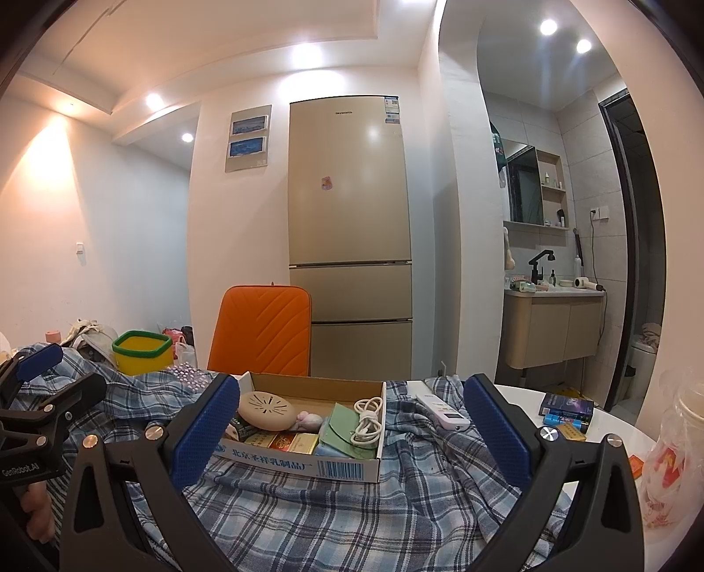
What's the distance to the spot at x=429, y=295 from the camera position?
Options: 135.4 inches | 570.4 inches | 277.9 inches | 65.9 inches
=> 65.9 inches
What depth would a depth sensor at the camera report for the plaid cloth at x=352, y=515?
Options: 7.8 inches | 11.6 inches | 5.2 inches
=> 7.8 inches
Tell me how far into the scene the white remote at x=442, y=409 sits, measured from the camera.
Options: 28.9 inches | 13.7 inches
=> 13.7 inches
Which is more close to camera, the box at x=308, y=462 or the spot at x=294, y=88?
Options: the box at x=308, y=462 | the spot at x=294, y=88
=> the box at x=308, y=462
